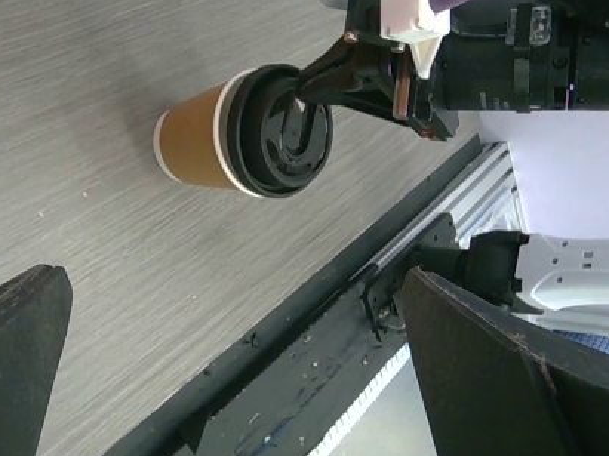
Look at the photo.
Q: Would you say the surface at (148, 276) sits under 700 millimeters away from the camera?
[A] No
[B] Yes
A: [B] Yes
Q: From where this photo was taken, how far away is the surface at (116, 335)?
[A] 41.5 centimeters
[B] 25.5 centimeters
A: [A] 41.5 centimeters
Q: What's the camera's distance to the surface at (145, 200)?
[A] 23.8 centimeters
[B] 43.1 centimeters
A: [B] 43.1 centimeters
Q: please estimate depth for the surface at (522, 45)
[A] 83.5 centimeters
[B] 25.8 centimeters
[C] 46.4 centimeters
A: [B] 25.8 centimeters
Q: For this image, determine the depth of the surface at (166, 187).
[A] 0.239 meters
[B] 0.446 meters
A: [B] 0.446 meters
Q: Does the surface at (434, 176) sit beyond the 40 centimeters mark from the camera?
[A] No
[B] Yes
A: [B] Yes
